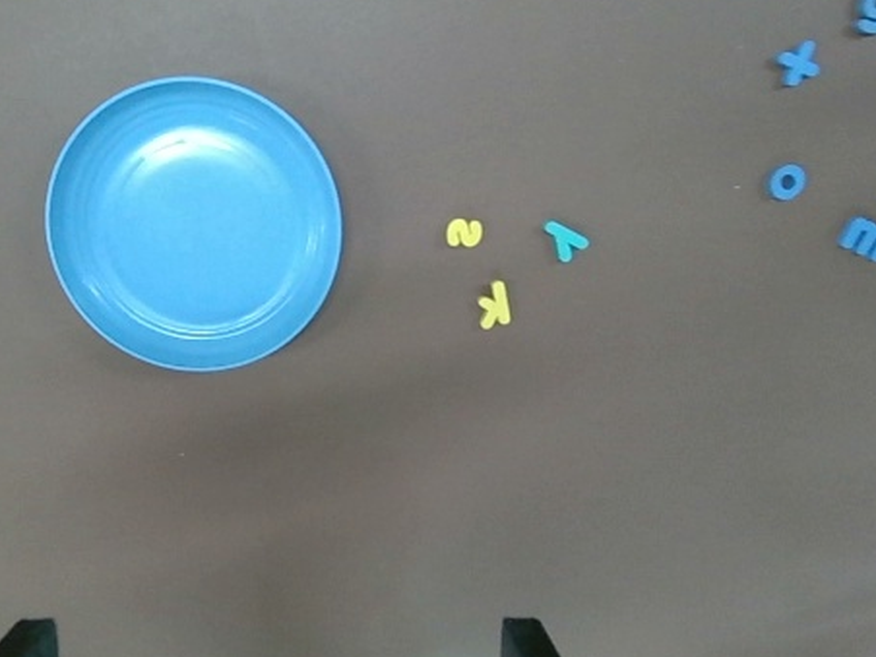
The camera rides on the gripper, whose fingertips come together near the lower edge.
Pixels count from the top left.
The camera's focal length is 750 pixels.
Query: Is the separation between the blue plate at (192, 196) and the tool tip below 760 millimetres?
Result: yes
